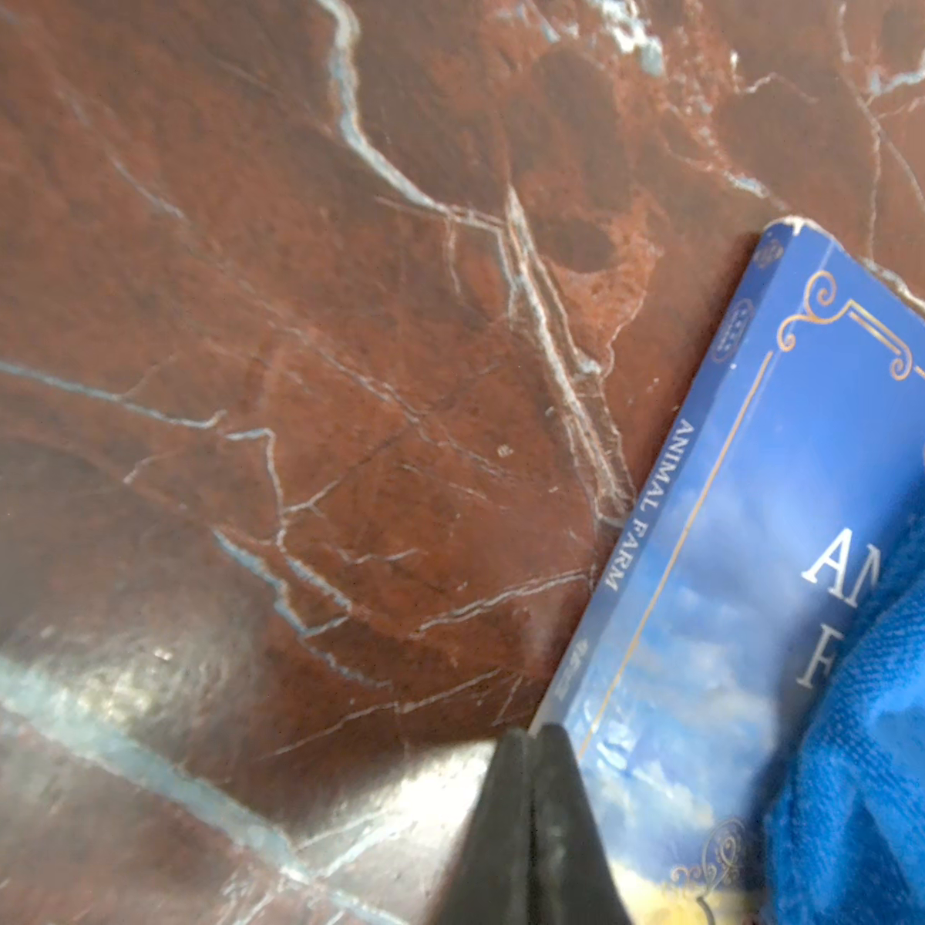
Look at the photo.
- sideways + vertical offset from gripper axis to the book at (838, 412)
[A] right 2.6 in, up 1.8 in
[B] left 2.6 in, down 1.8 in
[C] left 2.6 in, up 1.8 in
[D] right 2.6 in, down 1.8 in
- A
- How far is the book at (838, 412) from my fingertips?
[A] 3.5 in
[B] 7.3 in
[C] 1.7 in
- A
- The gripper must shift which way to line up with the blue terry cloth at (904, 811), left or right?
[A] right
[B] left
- A
